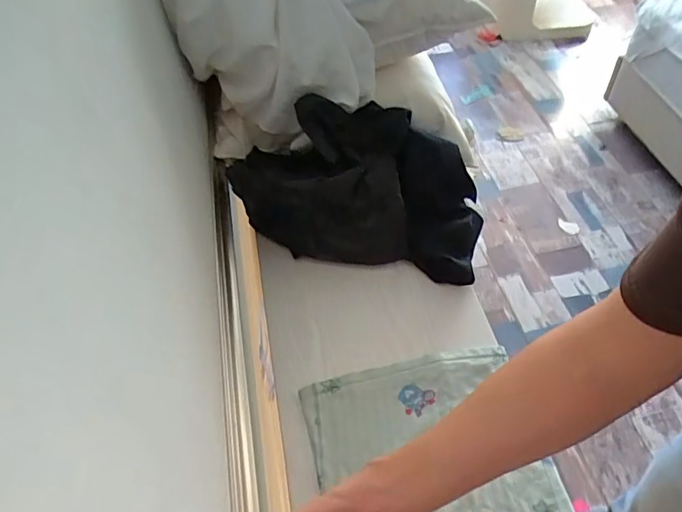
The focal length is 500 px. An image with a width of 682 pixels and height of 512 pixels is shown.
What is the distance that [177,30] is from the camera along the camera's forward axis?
0.614 meters

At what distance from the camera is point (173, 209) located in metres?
0.646

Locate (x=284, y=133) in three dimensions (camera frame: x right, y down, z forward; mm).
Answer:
(-76, -167, 695)

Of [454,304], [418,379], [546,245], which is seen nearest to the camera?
[418,379]

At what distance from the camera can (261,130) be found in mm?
704

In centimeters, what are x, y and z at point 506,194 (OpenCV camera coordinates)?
(58.6, -21.7, 175.1)

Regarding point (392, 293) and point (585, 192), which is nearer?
point (392, 293)

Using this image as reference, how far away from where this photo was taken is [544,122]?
6.604 ft

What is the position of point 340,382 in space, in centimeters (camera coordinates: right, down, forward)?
(-0.1, 15.3, 61.1)

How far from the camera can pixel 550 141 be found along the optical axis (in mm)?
2005

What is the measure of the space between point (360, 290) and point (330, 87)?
0.273 meters

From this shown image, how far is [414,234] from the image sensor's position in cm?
68.8

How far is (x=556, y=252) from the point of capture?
1.593 m

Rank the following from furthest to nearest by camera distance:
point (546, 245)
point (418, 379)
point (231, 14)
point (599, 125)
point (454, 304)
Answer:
point (599, 125), point (546, 245), point (454, 304), point (418, 379), point (231, 14)

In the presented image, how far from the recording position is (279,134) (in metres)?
0.699

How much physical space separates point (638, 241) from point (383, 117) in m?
1.376

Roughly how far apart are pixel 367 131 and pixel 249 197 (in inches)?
7.20

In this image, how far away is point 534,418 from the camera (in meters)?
0.380

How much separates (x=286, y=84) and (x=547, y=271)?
1.203 meters

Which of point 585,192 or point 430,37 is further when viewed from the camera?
point 585,192

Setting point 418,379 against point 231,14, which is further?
point 418,379

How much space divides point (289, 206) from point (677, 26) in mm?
1380

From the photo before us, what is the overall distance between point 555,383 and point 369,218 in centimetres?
35.8
